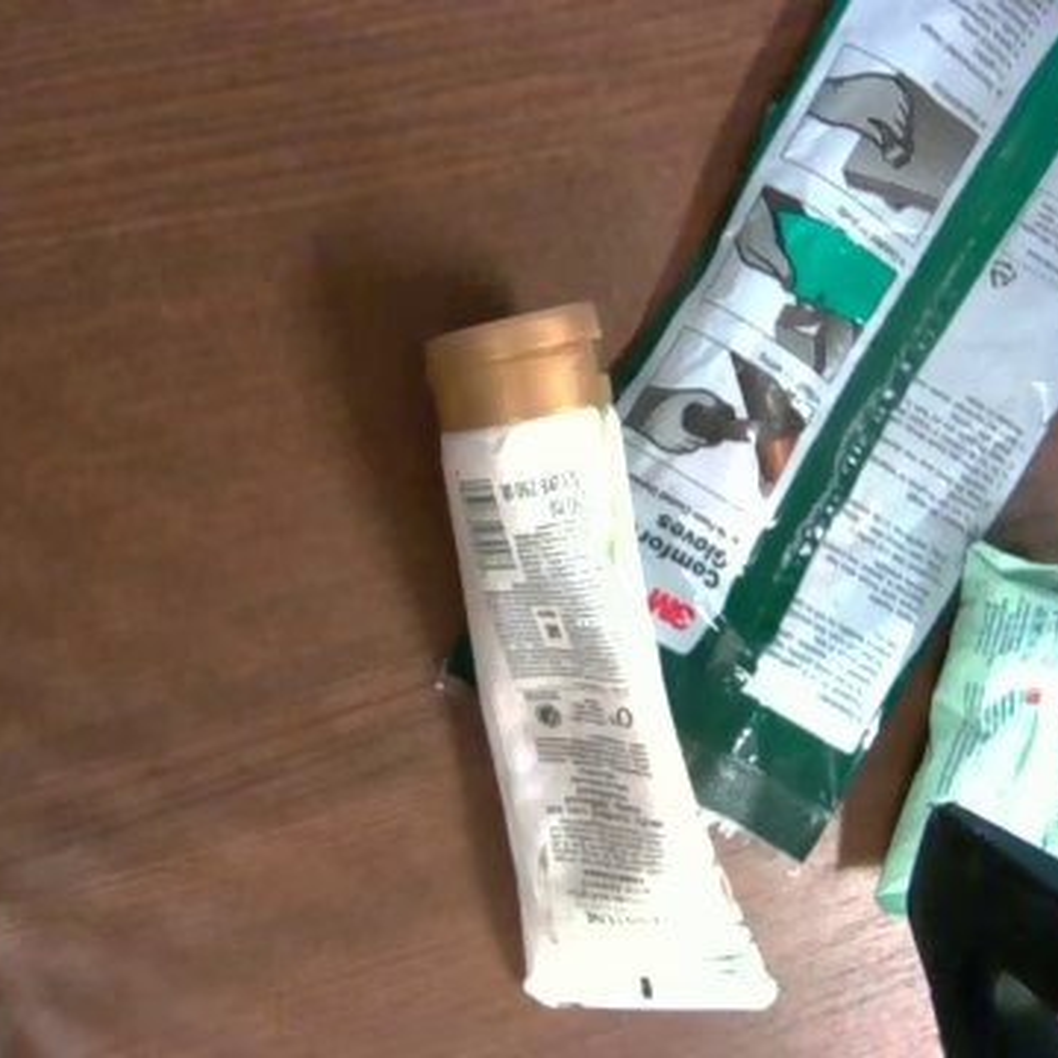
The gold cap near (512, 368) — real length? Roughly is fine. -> 4 centimetres
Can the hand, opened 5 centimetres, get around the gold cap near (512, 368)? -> yes
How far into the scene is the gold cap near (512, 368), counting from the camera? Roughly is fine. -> 24 centimetres
